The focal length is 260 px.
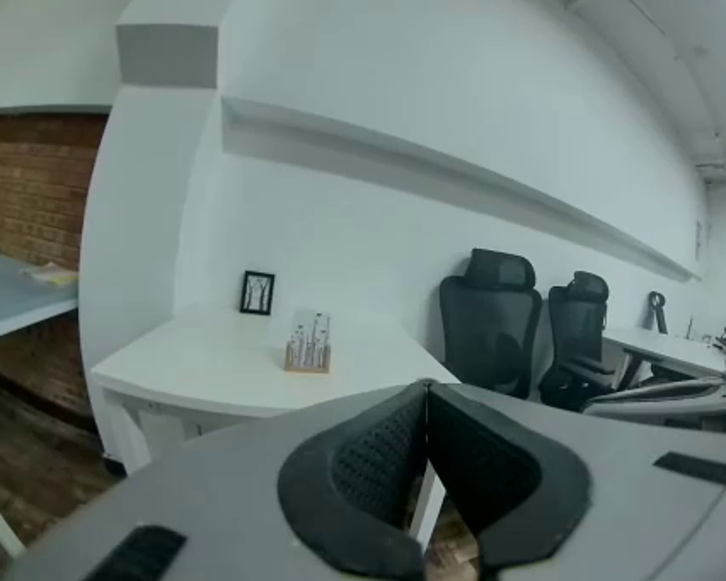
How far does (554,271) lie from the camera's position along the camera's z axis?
1244mm

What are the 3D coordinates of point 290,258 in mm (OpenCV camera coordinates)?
(-276, -119, 985)

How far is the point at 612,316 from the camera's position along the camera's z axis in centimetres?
146.0

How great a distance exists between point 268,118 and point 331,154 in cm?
27.5

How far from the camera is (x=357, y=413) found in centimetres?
8.8

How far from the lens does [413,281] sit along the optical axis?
3.569 ft

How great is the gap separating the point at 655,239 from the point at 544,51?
5.941ft

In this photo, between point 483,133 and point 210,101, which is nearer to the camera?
point 210,101

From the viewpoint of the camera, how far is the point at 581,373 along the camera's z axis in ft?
2.55

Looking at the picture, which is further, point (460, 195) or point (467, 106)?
point (460, 195)

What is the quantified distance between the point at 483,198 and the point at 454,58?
2.175 ft

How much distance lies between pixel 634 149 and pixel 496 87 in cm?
148.1

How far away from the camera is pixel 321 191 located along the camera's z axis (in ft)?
3.15

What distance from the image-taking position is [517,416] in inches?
2.84

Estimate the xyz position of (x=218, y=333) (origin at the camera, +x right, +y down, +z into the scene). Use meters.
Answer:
(-0.412, 0.126, 0.726)

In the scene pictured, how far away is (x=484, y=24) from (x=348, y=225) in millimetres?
1233

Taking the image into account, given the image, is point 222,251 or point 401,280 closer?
point 222,251

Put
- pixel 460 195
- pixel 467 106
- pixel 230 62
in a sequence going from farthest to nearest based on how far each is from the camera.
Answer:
1. pixel 460 195
2. pixel 467 106
3. pixel 230 62

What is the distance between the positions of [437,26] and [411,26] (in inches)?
5.25

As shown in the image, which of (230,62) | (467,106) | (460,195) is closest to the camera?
(230,62)

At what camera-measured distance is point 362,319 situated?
1.07m

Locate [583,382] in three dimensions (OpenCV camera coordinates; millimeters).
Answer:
(827, 394, 755)

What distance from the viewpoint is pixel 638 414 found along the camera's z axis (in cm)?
8.8
